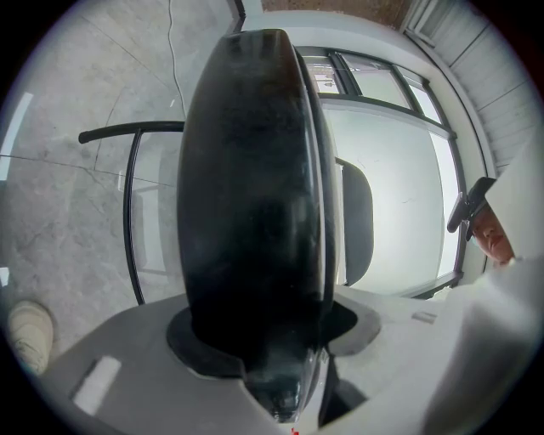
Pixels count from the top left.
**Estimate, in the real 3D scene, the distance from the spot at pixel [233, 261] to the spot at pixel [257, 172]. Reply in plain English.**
About 1.7 inches, straight-line.

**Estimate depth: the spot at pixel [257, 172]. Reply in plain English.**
About 2.3 inches from the camera.

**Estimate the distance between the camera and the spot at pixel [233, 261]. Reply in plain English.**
2.2 inches from the camera.

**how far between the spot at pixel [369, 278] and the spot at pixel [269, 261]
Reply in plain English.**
approx 44.2 inches

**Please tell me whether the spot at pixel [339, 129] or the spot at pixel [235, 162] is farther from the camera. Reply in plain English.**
the spot at pixel [339, 129]

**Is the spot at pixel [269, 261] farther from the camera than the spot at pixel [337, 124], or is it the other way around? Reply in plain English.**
The spot at pixel [337, 124] lies farther out.

